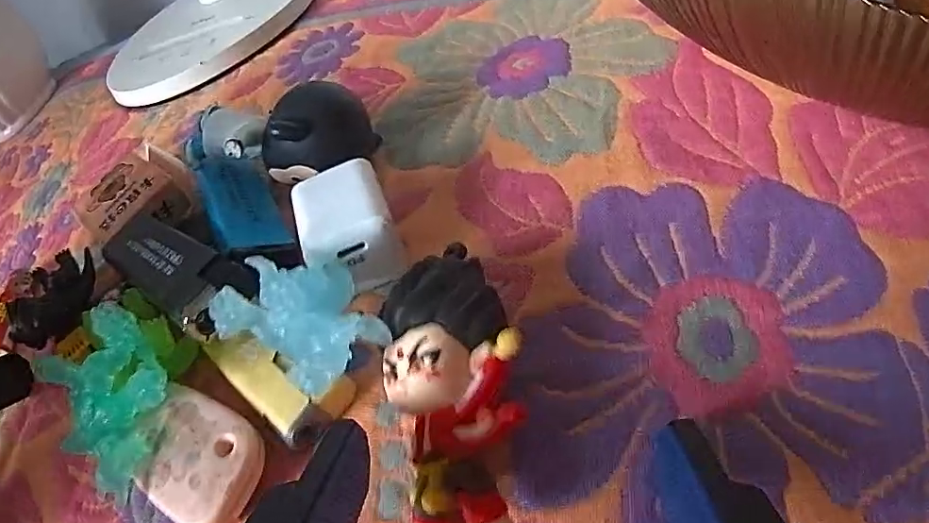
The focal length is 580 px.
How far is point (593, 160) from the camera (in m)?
0.18
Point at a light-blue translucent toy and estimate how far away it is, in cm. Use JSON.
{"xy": [302, 321], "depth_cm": 13.6}
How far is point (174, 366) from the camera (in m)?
0.15
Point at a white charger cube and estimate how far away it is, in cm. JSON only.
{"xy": [348, 231], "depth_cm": 15.0}
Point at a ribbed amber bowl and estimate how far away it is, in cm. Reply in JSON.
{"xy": [858, 27], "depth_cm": 11.1}
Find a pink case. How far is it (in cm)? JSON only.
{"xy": [197, 462], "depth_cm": 12.9}
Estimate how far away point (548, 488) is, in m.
0.12
